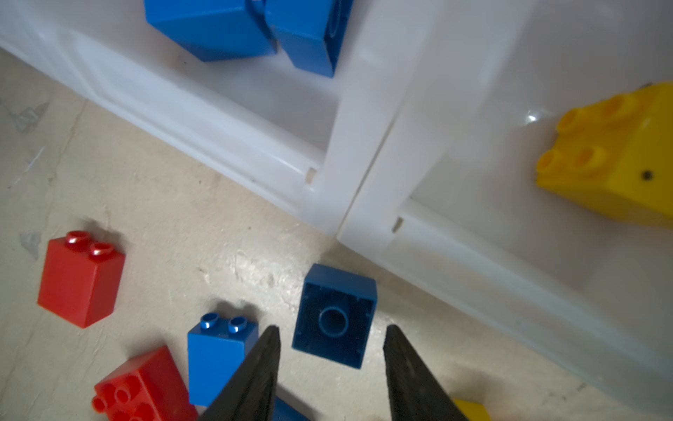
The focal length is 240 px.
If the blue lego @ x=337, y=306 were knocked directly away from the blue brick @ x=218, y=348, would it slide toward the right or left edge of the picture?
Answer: right
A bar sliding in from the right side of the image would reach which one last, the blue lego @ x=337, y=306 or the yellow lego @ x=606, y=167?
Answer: the blue lego
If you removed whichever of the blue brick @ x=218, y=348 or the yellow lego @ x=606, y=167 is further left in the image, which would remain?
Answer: the yellow lego
